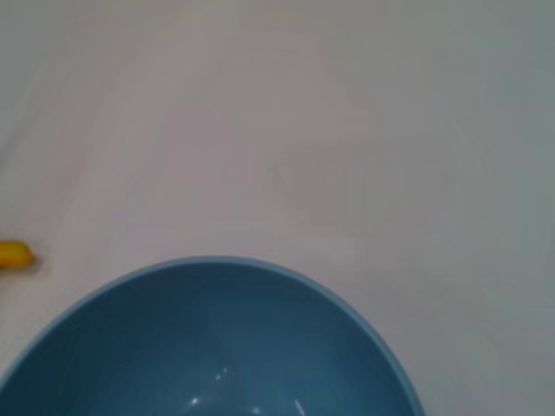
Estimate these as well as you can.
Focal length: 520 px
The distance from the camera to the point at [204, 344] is 26.1cm.
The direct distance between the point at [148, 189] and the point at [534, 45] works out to 27.3cm.
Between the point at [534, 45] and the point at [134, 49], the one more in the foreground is the point at [534, 45].
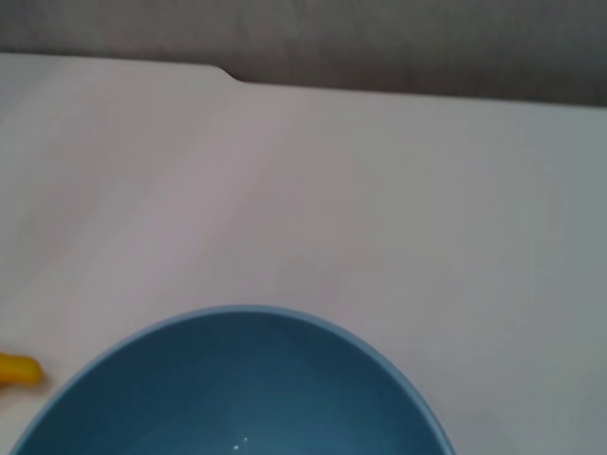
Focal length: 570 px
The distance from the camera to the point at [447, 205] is 39.9cm.
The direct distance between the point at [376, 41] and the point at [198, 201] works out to 21.5cm.
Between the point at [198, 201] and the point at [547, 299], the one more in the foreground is the point at [547, 299].
